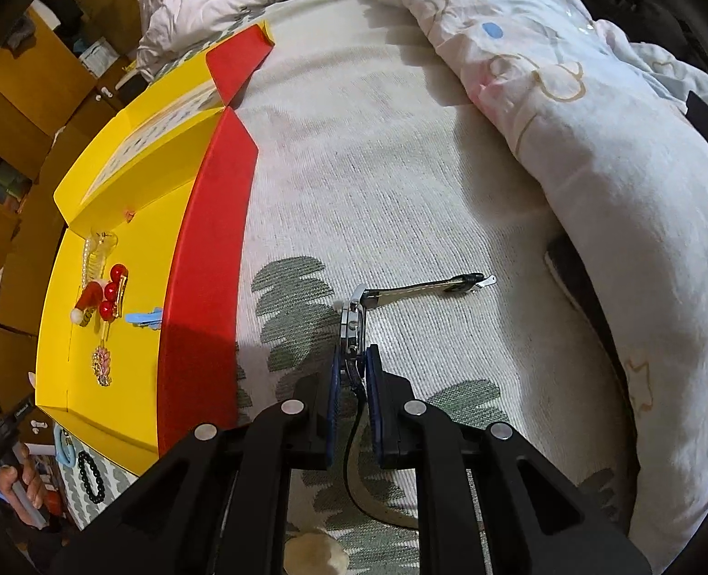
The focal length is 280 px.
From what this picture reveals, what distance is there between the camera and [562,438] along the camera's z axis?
0.351 ft

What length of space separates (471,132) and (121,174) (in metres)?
0.332

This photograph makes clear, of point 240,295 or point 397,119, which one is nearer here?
point 240,295

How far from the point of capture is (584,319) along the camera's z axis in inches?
5.01

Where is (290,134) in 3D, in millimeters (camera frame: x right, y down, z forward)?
(-53, -130, 210)

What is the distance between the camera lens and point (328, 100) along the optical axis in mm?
213

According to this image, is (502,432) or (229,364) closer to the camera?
(502,432)

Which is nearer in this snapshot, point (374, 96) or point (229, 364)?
point (229, 364)

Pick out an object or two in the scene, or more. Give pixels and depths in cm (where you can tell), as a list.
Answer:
- rumpled quilt (584, 127)
- silver wristwatch (353, 316): 12.8 cm

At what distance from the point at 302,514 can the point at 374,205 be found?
189 mm

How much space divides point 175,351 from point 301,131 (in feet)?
0.632

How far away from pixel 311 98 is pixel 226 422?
266mm

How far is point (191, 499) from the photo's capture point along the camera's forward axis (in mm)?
41

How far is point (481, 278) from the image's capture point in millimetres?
138

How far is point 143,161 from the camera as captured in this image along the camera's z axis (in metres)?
0.199

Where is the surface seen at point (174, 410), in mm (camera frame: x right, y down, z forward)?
(-77, 53, 95)

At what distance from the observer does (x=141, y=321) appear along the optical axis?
0.163m

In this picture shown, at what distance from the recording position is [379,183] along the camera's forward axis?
0.176 meters
